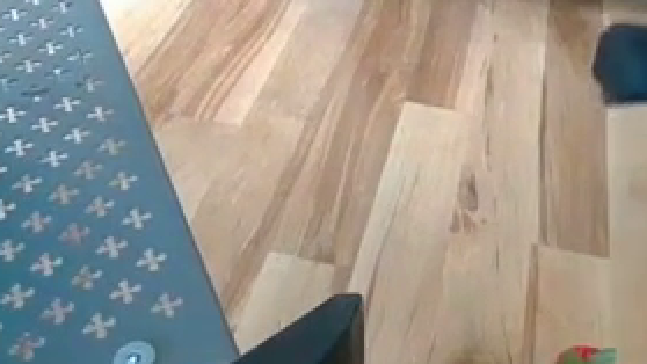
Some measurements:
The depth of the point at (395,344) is 35.8 centimeters.
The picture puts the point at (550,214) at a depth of 42.8 centimeters.
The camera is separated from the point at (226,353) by 19.0 centimeters.
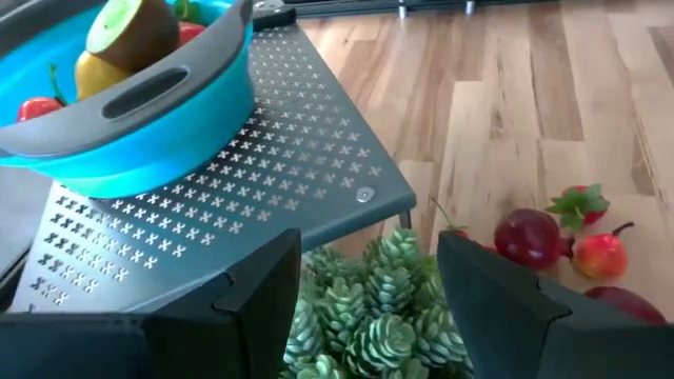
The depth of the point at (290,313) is 9.3 centimeters.
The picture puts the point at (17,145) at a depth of 12.6 centimeters.
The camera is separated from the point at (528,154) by 35.2 centimeters.
